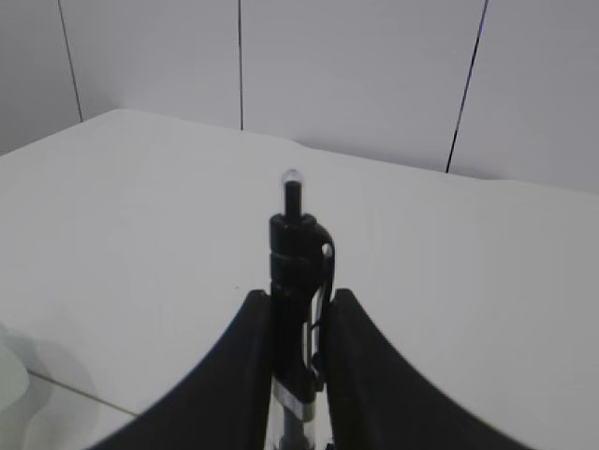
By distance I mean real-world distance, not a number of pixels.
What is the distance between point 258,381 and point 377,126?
765 mm

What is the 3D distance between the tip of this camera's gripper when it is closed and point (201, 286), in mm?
411

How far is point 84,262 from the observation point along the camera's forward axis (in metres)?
0.542

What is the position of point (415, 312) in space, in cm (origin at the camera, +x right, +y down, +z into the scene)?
(12.1, 11.1, 48.7)

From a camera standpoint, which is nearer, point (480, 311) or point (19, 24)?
point (480, 311)

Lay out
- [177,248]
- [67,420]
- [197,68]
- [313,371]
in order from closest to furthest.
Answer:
[313,371]
[67,420]
[177,248]
[197,68]

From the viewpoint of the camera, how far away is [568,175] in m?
0.735

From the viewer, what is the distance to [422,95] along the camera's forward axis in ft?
2.488

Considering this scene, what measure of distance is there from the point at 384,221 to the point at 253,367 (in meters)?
0.578

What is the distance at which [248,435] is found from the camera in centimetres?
6.8

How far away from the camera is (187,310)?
479 mm

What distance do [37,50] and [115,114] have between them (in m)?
0.251

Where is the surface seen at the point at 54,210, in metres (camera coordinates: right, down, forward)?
(-0.342, 0.004, 0.642)

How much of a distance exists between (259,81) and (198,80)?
0.138 metres

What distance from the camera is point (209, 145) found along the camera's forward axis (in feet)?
2.834

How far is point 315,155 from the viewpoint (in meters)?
0.841

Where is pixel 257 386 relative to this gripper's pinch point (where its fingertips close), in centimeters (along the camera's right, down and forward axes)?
(-0.7, 0.7, -3.7)

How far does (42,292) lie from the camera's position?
0.494m

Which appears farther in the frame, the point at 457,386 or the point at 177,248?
the point at 177,248

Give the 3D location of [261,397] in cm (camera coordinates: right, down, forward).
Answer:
(-0.8, 3.8, 9.1)

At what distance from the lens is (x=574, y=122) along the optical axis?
0.694 metres

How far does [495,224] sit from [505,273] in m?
0.115

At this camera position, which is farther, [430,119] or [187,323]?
[430,119]

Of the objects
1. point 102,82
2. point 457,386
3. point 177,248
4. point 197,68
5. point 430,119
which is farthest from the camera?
point 102,82

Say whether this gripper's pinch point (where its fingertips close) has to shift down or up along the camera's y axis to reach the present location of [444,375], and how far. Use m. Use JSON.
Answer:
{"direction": "down", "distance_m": 0.126}

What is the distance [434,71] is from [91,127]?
2.173 feet

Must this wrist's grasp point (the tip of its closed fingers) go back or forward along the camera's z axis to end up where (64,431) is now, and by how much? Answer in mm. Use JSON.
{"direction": "forward", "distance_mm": 237}
